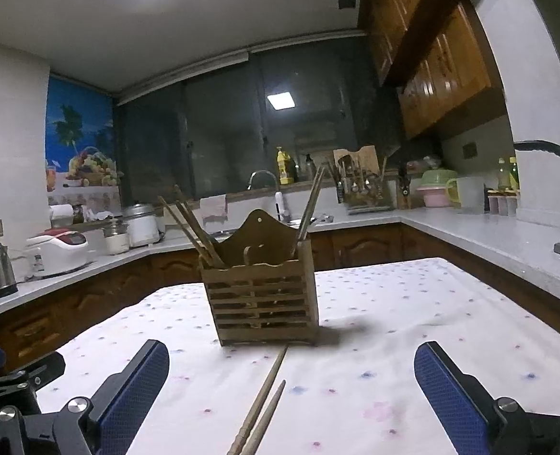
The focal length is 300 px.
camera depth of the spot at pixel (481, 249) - 0.53 m
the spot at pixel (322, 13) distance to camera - 1.74 m
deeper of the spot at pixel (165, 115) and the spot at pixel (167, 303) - the spot at pixel (165, 115)
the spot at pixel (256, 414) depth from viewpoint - 0.24 m
